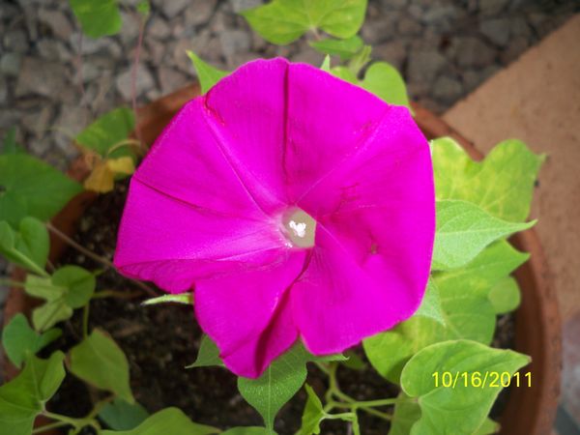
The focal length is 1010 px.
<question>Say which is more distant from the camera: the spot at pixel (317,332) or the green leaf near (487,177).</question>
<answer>The green leaf near (487,177).</answer>
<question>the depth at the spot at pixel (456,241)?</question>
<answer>34.7 centimeters.</answer>
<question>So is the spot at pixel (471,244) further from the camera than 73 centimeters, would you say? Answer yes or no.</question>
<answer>No.</answer>
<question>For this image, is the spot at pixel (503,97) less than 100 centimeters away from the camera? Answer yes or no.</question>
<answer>Yes.</answer>
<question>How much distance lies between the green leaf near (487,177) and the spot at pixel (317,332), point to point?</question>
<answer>13.6 centimeters.</answer>
